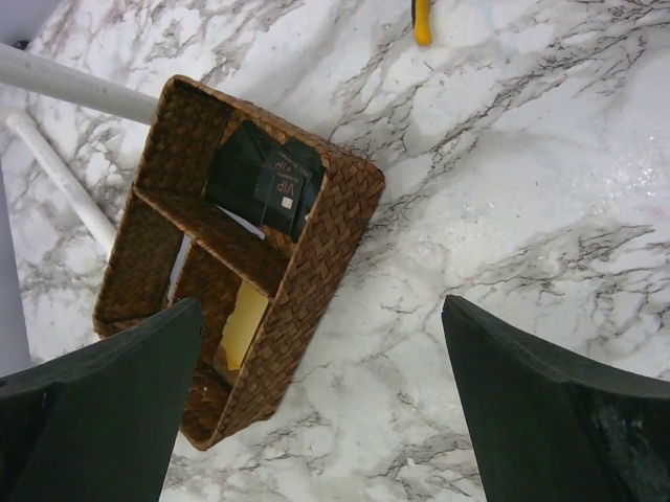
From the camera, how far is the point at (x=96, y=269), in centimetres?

54.3 cm.

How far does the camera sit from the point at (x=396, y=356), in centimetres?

32.8 cm.

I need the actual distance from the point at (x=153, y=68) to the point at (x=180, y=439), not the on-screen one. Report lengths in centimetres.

43.0 cm.

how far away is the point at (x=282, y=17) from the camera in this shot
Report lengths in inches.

14.9 in.

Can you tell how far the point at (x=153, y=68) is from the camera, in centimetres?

47.4 cm.

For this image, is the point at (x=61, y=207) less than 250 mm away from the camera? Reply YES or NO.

NO.

